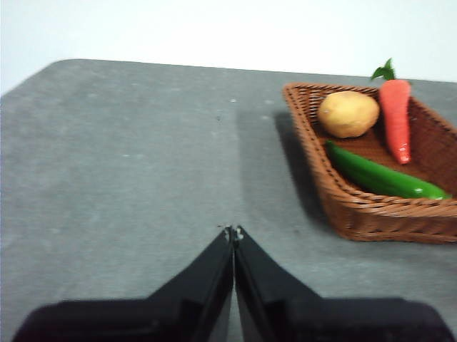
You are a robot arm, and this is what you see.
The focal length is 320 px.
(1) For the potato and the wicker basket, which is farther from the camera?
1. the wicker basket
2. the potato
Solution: 2
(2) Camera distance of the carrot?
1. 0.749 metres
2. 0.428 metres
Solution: 2
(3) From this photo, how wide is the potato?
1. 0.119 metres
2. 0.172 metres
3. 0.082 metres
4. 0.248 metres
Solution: 3
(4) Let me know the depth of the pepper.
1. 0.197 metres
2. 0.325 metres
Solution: 2
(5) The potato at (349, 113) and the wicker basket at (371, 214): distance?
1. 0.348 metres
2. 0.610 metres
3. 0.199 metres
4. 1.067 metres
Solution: 3
